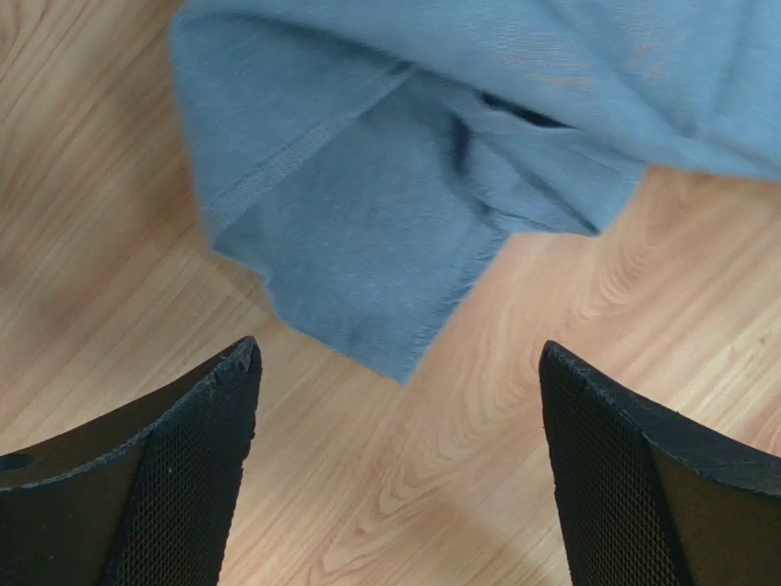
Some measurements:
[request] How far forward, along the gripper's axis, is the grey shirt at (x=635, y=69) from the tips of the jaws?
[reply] 0.094 m from the fingertips.
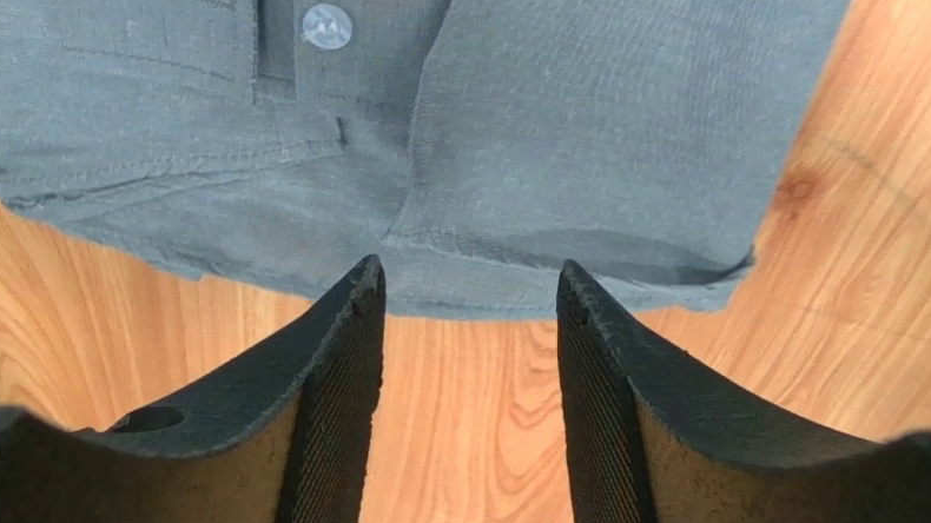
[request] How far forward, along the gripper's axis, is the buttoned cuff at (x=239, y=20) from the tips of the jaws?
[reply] 0.075 m from the fingertips.
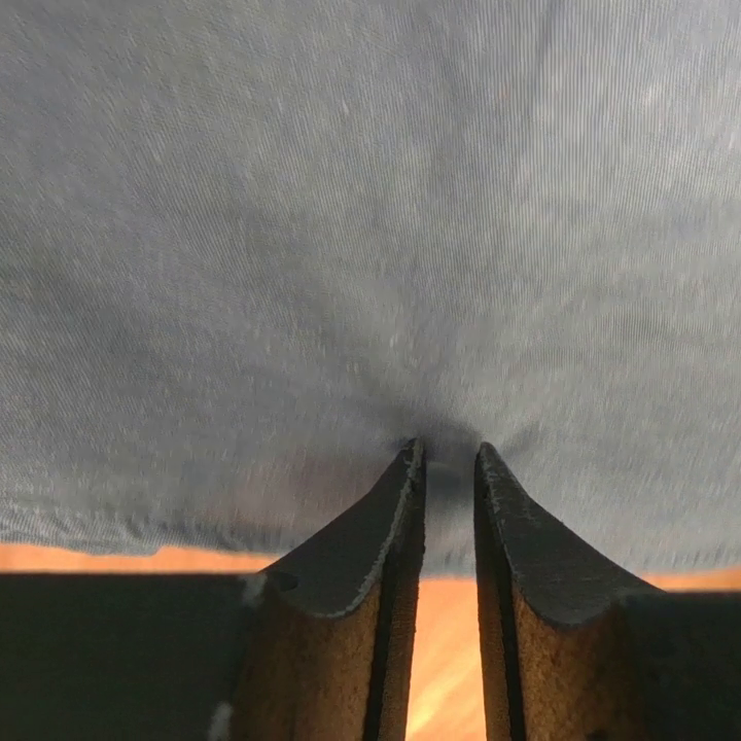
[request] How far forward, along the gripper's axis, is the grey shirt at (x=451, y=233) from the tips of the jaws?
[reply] 0.016 m from the fingertips.
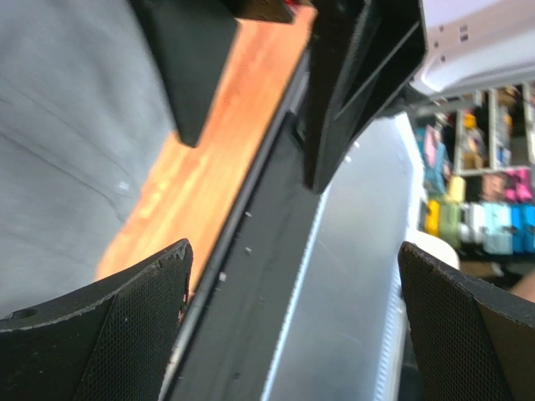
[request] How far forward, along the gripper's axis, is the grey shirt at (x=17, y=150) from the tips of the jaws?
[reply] 0.062 m from the fingertips.
